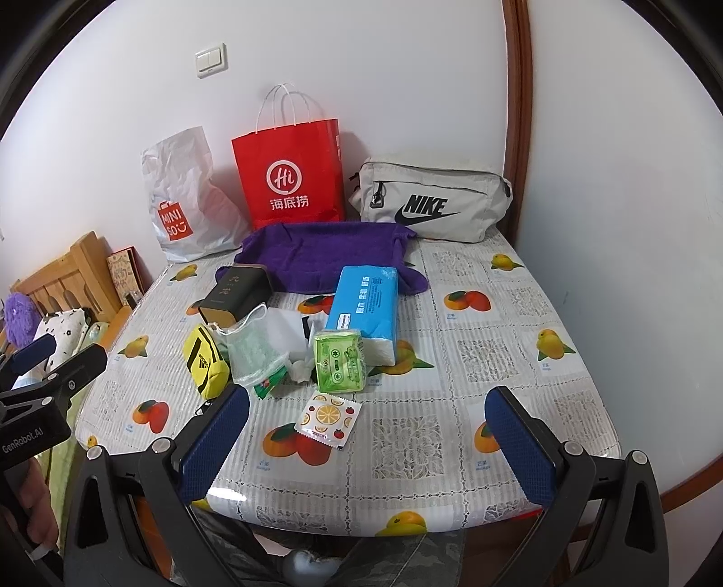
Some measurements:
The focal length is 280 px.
- If this photo were printed mirror-reversed across a two-page spread, which page would the dark tin at pixel (235,294) be on, left or right?
- right
- Would a person facing the camera need to reach to their right to get the dark tin at pixel (235,294)?
- yes
